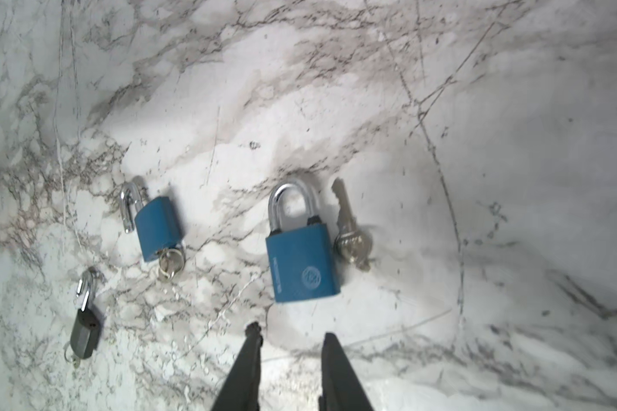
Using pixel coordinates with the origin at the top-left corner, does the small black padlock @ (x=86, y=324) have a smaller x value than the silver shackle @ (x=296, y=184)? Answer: Yes.
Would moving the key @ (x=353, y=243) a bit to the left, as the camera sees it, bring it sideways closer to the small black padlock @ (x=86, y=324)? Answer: Yes.
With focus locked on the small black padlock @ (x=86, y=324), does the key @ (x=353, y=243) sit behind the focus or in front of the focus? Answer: In front of the focus.
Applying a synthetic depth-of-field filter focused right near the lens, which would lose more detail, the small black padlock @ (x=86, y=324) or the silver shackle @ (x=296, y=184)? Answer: The small black padlock.
